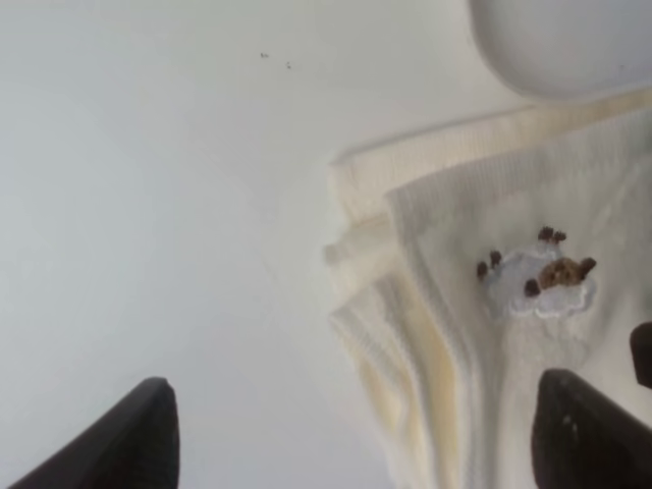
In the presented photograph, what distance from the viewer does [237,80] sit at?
21.9 centimetres

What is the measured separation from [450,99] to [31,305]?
0.18 m

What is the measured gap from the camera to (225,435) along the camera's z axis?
256mm

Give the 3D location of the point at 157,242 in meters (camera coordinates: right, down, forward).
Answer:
(-0.064, 0.000, 0.235)

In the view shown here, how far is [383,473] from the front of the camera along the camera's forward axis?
0.855ft

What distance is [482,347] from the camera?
23.4 centimetres

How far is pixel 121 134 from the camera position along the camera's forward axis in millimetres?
224

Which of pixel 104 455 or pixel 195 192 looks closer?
pixel 104 455

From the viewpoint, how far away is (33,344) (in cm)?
24.6

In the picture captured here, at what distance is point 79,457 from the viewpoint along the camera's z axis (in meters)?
0.08

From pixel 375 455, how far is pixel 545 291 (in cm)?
9.7

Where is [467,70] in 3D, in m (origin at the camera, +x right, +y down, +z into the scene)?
(0.049, -0.060, 0.218)

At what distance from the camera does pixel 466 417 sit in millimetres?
243

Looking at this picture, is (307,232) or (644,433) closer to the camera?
(644,433)

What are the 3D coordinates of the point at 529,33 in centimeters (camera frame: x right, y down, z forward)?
(7.0, -7.2, 21.4)

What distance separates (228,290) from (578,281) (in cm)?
13.2

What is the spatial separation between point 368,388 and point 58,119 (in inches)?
6.09

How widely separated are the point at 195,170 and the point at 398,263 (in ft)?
0.27

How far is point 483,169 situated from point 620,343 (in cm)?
9.0

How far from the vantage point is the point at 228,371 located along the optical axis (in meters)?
0.25
